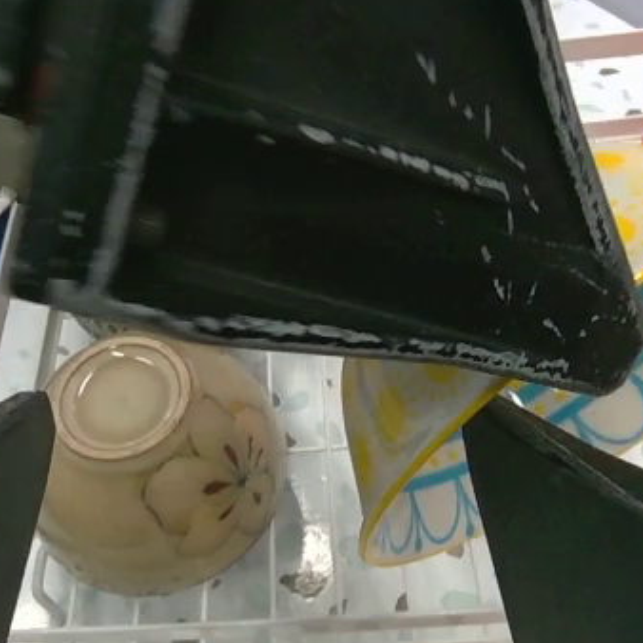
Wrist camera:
As a diptych made by cutting this image in two, which panel omits the part of the tan bowl at pixel (x=151, y=463), right or left?
Right
On which side should I place a label so it stays clear of the dish rack at pixel (x=208, y=628), left or right?
Right
